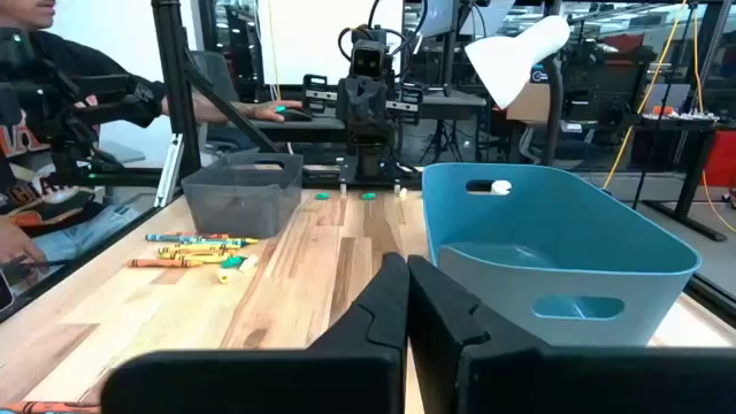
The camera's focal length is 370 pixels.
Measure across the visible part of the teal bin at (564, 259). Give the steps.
True size ~ 28.1 cm
Edges: (424, 176), (661, 319)
Apparent size = sqrt((661 - 424)**2 + (319 - 176)**2) = 277 px
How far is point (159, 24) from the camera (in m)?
0.64
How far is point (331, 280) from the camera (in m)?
0.45
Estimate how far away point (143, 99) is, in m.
0.74
